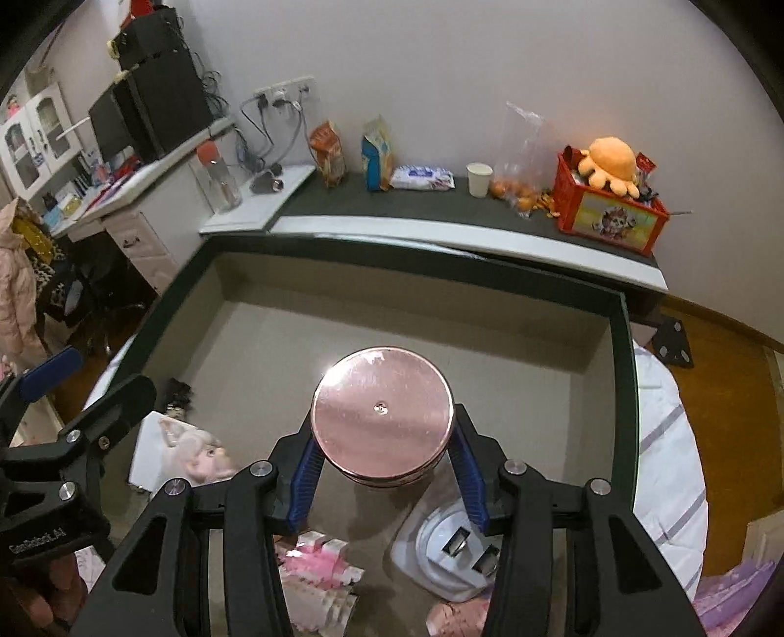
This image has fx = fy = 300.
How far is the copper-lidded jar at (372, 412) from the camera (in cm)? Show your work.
Real size: about 4.5 cm
Endpoints: (314, 393), (449, 438)
Size in the image = sqrt((449 - 314)^2 + (438 - 393)^2) = 142 px
Distance from the camera = focal length * real size / size in the image = 300 * 4.5 / 142 = 9.5 cm
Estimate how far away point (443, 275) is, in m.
0.164
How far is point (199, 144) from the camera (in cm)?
73.3
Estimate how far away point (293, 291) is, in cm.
21.3
